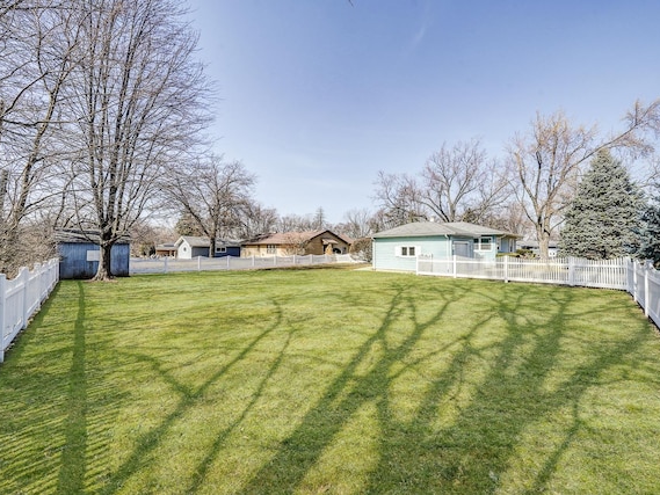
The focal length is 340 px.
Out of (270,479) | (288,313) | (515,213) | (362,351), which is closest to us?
(270,479)

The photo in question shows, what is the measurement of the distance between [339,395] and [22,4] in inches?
235

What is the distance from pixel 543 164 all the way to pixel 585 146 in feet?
8.27

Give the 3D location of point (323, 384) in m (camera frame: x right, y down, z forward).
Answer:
(-0.07, 1.55, 3.87)

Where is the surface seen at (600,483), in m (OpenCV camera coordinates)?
(1.78, 1.55, 2.19)

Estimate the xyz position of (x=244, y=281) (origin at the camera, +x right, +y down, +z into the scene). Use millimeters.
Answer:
(-4024, 1588, 16284)

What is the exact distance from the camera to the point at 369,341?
5.55 meters

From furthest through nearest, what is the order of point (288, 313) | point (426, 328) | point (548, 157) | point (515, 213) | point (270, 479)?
point (515, 213)
point (548, 157)
point (288, 313)
point (426, 328)
point (270, 479)

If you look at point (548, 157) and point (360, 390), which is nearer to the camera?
point (360, 390)

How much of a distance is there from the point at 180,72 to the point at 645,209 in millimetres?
15745

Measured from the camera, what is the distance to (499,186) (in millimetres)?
31949

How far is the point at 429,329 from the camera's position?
6262mm

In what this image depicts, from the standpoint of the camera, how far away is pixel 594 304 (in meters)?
8.86

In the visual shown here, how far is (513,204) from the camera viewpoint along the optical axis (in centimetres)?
3872

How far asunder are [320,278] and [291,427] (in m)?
14.1

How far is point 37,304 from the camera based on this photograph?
858 centimetres

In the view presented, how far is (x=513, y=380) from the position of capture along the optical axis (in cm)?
393

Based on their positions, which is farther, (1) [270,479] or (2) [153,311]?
(2) [153,311]

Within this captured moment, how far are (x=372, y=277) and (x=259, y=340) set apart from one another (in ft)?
39.7

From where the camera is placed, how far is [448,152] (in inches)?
1348

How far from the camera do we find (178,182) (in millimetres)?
15540

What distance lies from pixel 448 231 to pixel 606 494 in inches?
749
